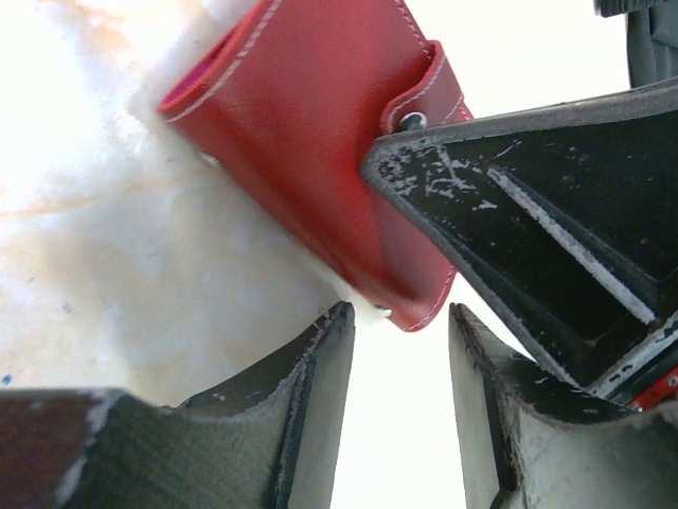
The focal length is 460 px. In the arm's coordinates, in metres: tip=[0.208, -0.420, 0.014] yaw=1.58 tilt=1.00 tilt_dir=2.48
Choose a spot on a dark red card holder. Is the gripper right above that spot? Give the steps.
Dark red card holder: pixel (323, 68)
Spot straight below the gripper: (394, 313)
Offset right in the image ≈ -0.031 m
Offset up in the image ≈ 0.070 m
Image right, in the arm's axes = (cos(yaw), sin(yaw)) = (cos(1.58), sin(1.58)) = (-0.009, 1.000)
Image up, in the arm's axes = (-sin(yaw), cos(yaw)) = (-1.000, -0.009)
Move = offset right * image right + offset up * image up = -0.031 * (-0.009, 1.000) + 0.070 * (-1.000, -0.009) = (-0.070, -0.032) m
Goal = tip + move = (0.208, -0.420) + (-0.070, -0.032) = (0.138, -0.452) m
Distance to move = sqrt((-0.070)^2 + (-0.032)^2) = 0.077 m
Lined up (within 0.02 m)? 0.077 >= 0.02, so no
